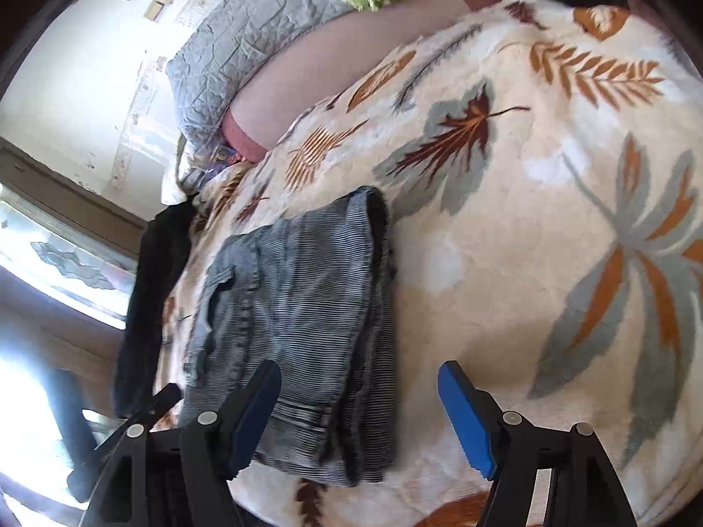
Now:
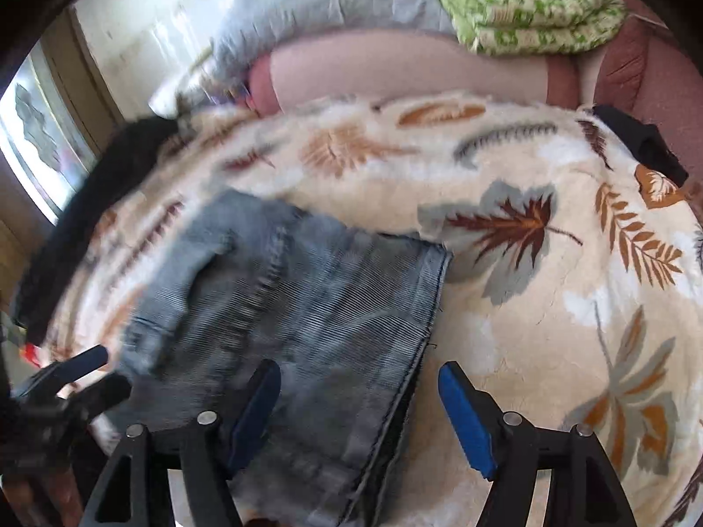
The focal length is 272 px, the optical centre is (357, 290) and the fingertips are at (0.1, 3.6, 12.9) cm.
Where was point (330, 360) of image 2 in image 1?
[299, 322]
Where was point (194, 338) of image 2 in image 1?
[218, 347]
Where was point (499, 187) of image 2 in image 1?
[437, 109]
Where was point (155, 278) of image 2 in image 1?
[197, 323]
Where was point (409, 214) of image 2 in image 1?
[367, 177]
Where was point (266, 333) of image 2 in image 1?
[260, 323]
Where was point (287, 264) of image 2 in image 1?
[261, 267]
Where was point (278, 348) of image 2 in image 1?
[268, 331]
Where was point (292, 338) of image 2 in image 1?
[273, 318]
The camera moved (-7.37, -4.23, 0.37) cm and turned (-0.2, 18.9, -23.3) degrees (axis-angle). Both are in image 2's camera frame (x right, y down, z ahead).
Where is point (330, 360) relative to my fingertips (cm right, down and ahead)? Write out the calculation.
Match in image 1: (299, 322)
Lens distortion: small
With the camera's turn undone = (299, 322) rotated by (0.2, -18.9, 23.3) degrees = (187, 276)
Parallax in x = 187 - 330 = -143 px
Pixels from centre = 187 - 357 = -170 px
Depth = (focal length * move right - pixels from centre * move ahead) / parallax = (272 * (-7.37) - (-170) * 0.37) / (-143) = (-2004.64 - (-62.9)) / (-143) = -1941.74 / (-143) = 13.6 cm
Right of the camera = (x - centre x) * depth / focal length = (330 - 357) * 13.6 / 272 = -1.3 cm
Down from the camera = (y - centre y) * depth / focal length = (360 - 290) * 13.6 / 272 = 3.5 cm
From the fingertips = (right, down, depth) - fingertips = (-1.3, 3.5, 13.6) - (0.1, 3.6, 12.9) = (-1.4, -0.1, 0.7) cm
Would closing now pinch that exact spot? maybe
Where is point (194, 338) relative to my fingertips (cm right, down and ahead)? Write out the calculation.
Match in image 1: (218, 347)
Lens distortion: large, but it mostly cancels out here
With the camera's turn undone = (218, 347) rotated by (0.2, -18.9, 23.3) degrees = (62, 264)
Parallax in x = 62 - 194 = -132 px
Pixels from centre = 62 - 357 = -295 px
Depth = (focal length * move right - pixels from centre * move ahead) / parallax = (272 * (-7.37) - (-295) * 0.37) / (-132) = (-2004.64 - (-109.15)) / (-132) = -1895.49 / (-132) = 14.4 cm
Right of the camera: about -10.0 cm
Down from the camera: about 2.9 cm
From the fingertips = (right, down, depth) - fingertips = (-10.0, 2.9, 14.4) - (0.1, 3.6, 12.9) = (-10.1, -0.7, 1.5) cm
Would closing now pinch that exact spot? no
